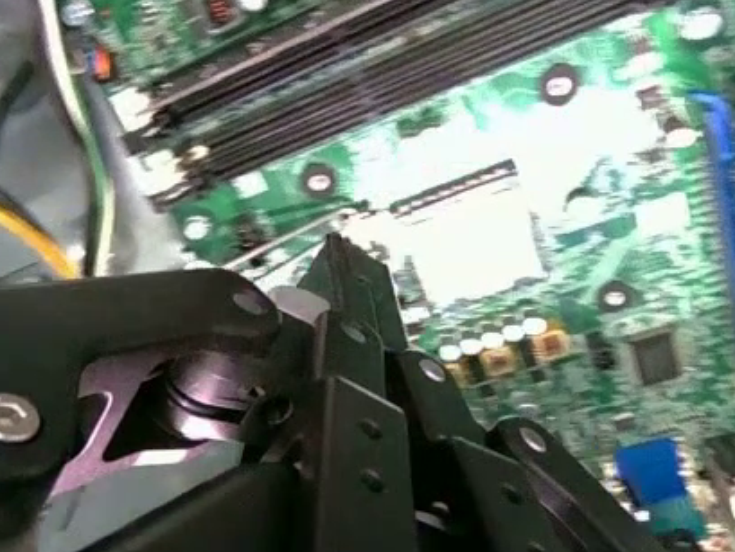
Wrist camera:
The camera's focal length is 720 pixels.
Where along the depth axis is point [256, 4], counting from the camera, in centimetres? 19.1 cm
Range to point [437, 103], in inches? 8.5 in
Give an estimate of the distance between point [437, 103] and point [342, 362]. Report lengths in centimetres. 12.5 cm
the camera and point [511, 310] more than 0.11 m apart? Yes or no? Yes
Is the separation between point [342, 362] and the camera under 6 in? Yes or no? Yes
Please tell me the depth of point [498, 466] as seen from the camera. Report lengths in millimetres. 102 mm
